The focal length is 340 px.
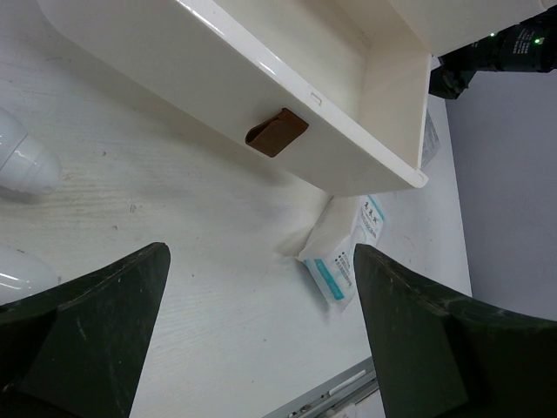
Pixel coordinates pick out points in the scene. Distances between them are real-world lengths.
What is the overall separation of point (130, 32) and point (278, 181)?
0.224 m

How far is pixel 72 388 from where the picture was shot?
0.266 feet

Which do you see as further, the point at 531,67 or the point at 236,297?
the point at 531,67

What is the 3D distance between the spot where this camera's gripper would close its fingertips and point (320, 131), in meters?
0.096

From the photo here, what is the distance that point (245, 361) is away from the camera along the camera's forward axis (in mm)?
315

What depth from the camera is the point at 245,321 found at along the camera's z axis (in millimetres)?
320

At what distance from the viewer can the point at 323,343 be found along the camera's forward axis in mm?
385

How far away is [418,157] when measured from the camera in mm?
262

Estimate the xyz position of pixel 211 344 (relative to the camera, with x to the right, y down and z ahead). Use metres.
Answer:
(-0.052, 0.114, 0.294)

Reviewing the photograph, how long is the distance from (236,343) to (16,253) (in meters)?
0.190

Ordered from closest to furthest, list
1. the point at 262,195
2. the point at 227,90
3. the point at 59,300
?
1. the point at 59,300
2. the point at 227,90
3. the point at 262,195

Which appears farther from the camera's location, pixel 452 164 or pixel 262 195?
pixel 452 164

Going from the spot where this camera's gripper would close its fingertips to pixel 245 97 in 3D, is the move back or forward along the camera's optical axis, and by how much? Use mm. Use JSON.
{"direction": "forward", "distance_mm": 40}

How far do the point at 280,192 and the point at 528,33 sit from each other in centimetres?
36.2

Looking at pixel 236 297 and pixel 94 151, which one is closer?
pixel 94 151

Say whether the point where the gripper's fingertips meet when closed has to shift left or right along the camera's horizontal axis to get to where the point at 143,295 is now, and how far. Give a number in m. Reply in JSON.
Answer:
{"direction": "left", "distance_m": 0.042}

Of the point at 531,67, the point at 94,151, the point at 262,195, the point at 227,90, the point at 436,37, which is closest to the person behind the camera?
the point at 227,90

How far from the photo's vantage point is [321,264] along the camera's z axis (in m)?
0.348

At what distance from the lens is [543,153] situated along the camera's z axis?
2.077 feet

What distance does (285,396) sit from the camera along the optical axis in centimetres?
34.0

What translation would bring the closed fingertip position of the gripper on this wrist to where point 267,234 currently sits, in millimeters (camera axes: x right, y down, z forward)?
(1, 6, 199)

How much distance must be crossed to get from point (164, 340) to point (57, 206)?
0.126 metres

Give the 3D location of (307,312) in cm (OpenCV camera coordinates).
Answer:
(3.9, 10.9, 37.3)

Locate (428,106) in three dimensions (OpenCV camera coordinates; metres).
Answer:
(0.295, -0.199, 0.638)

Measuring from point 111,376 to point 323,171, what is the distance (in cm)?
20.1

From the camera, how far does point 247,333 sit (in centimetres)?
32.0
